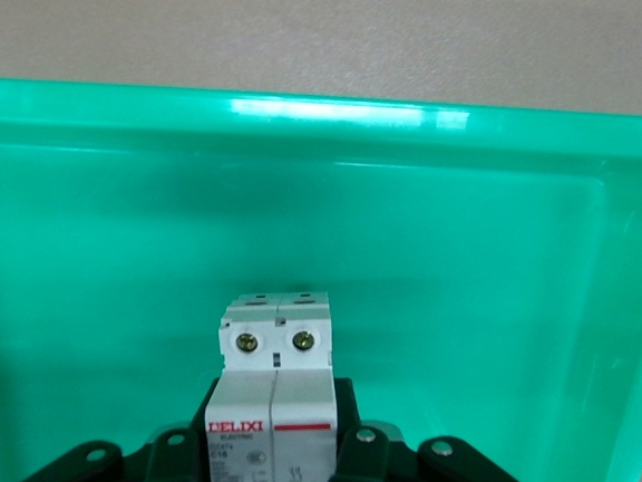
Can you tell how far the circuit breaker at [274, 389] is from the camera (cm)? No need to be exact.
13
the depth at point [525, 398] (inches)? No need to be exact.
8
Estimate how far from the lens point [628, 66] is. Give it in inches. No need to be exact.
7
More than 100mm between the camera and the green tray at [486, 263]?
yes
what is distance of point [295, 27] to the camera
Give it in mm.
163
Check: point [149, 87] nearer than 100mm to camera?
no
